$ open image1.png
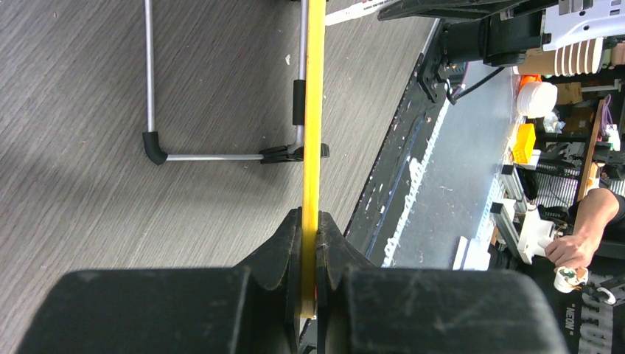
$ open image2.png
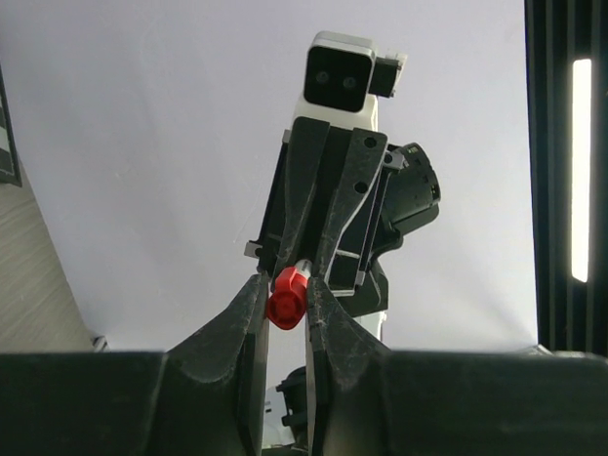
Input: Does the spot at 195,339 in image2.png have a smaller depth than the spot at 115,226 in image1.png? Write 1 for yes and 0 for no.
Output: 1
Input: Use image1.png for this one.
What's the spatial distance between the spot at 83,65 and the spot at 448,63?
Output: 51.4 centimeters
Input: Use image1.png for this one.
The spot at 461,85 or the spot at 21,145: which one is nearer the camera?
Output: the spot at 21,145
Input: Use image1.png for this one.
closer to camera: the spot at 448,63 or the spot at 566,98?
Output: the spot at 448,63
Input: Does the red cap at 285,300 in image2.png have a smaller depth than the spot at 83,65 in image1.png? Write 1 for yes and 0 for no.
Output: 1
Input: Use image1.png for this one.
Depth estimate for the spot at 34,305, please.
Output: 20.2 centimeters
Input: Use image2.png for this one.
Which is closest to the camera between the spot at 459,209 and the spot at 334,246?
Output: the spot at 334,246
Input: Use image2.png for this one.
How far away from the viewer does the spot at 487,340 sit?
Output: 94.5 centimeters
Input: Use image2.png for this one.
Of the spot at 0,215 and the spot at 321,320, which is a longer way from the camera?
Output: the spot at 0,215
